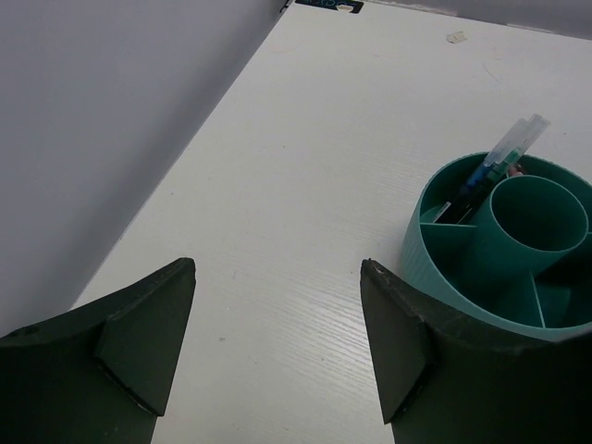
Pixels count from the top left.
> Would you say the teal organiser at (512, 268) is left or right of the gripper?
For the teal organiser at (512, 268), it's right.
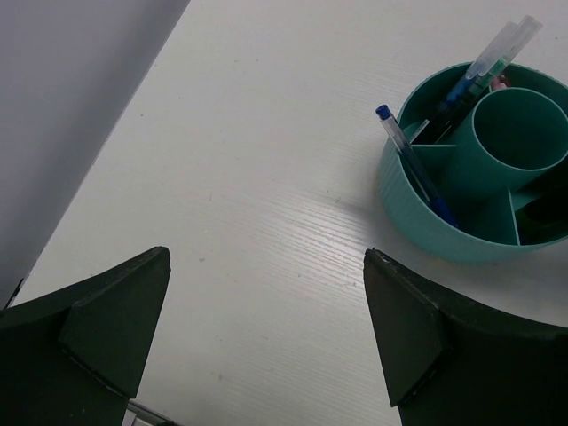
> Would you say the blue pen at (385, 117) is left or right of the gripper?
For the blue pen at (385, 117), it's right.
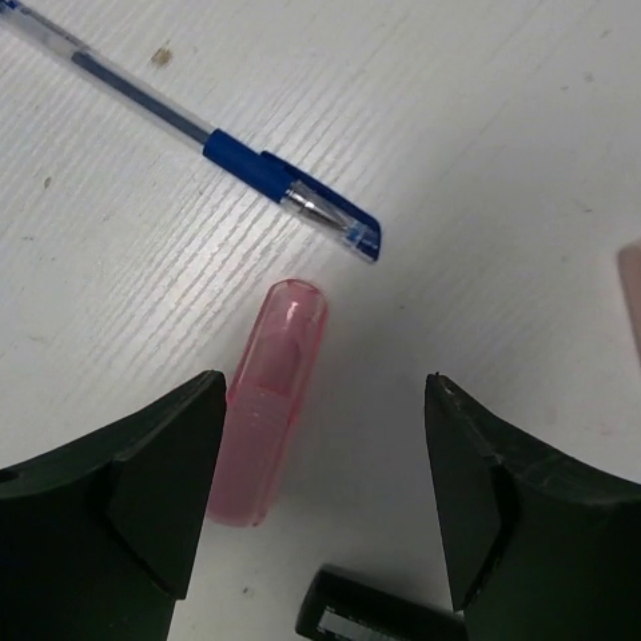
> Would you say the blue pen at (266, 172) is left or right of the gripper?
For the blue pen at (266, 172), it's left.
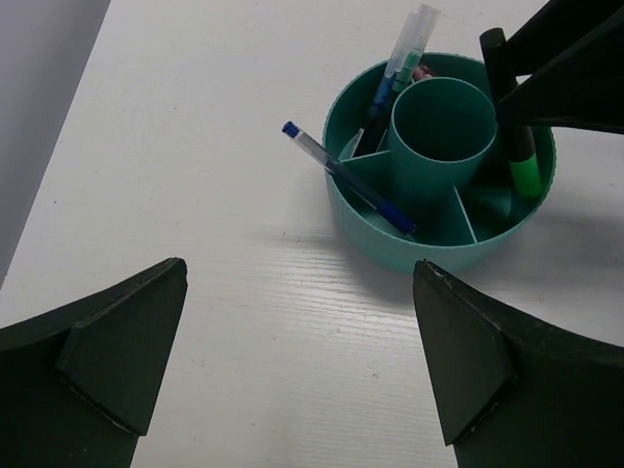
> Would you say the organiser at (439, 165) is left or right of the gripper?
For the organiser at (439, 165), it's right.
